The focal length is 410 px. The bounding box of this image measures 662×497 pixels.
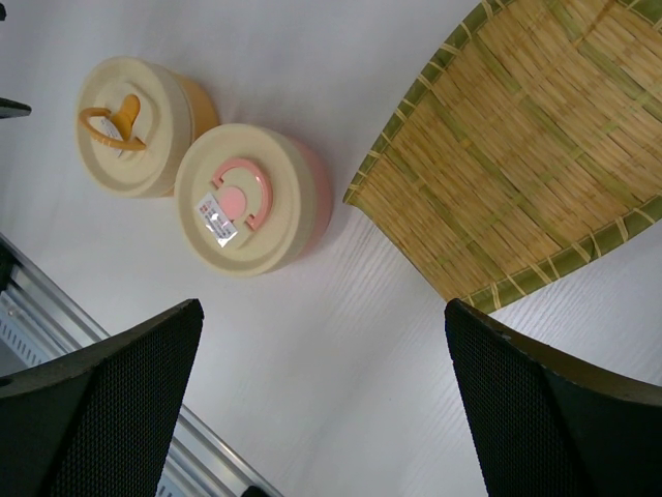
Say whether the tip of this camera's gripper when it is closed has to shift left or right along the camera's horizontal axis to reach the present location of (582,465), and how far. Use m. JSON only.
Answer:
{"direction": "right", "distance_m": 0.048}

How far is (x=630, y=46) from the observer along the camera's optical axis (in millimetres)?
239

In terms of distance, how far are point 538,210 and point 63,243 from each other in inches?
19.78

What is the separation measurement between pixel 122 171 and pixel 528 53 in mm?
326

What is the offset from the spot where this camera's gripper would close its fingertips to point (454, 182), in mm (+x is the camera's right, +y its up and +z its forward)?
(92, 70, 141)

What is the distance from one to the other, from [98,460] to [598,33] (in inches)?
12.59

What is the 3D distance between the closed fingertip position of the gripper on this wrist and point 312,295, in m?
0.212

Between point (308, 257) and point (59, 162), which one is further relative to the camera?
point (59, 162)

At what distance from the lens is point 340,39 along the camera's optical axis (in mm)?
323

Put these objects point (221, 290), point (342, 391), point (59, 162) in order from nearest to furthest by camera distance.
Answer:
point (342, 391), point (221, 290), point (59, 162)

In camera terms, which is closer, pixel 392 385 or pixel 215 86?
pixel 392 385

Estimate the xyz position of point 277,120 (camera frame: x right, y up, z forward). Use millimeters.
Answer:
(-46, 114, 352)

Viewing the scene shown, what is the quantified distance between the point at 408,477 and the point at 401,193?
24.4cm

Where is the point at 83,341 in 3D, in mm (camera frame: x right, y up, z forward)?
(-298, -107, 483)

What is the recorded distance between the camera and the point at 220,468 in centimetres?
42.6

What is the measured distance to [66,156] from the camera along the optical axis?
0.457 m

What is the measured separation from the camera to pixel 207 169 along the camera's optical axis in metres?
0.316

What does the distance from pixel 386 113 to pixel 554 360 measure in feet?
0.859

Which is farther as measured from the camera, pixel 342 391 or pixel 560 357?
pixel 342 391

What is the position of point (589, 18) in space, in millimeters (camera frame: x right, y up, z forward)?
(157, 142, 244)

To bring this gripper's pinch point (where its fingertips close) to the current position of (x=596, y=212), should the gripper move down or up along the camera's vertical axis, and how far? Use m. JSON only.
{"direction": "up", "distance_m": 0.045}

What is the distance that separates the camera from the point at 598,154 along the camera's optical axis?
257 mm

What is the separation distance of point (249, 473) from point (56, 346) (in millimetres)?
293

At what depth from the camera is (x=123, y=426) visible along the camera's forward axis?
0.093 m

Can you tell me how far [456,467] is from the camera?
12.98 inches

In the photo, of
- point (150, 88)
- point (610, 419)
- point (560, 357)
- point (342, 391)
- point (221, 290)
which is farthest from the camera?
point (221, 290)

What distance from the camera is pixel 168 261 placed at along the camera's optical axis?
1.374 feet
